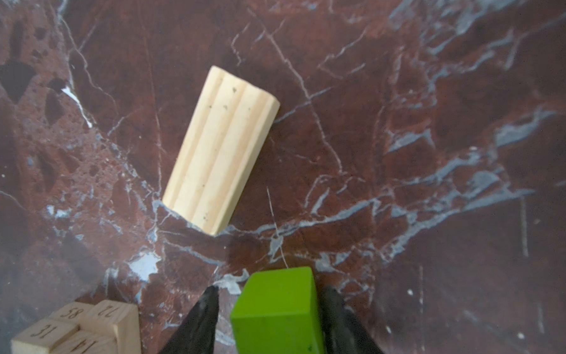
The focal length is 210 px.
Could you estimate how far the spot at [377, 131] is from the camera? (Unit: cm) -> about 9.0 cm
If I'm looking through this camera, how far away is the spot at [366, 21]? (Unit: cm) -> about 8.6 cm
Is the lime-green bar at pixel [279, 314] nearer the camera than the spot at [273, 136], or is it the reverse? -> the lime-green bar at pixel [279, 314]
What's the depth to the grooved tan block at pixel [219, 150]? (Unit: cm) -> about 8.6 cm
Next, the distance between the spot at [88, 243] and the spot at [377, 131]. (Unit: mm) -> about 166 mm
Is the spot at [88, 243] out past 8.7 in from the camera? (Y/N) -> N
